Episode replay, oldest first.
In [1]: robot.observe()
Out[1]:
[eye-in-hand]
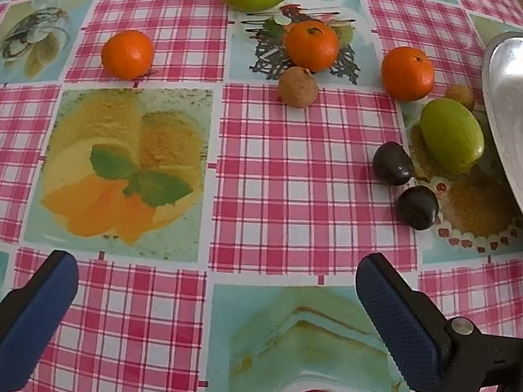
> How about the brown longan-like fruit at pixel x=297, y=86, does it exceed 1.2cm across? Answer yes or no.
yes
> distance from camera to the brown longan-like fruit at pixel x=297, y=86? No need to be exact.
around 19cm
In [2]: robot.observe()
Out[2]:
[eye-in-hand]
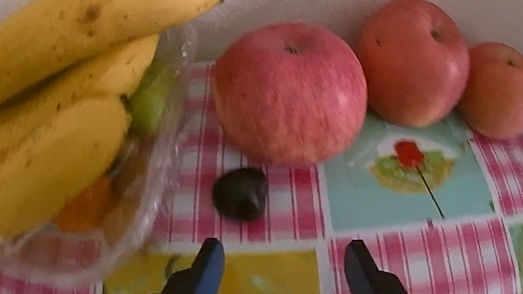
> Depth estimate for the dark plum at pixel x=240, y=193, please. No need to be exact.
around 15cm
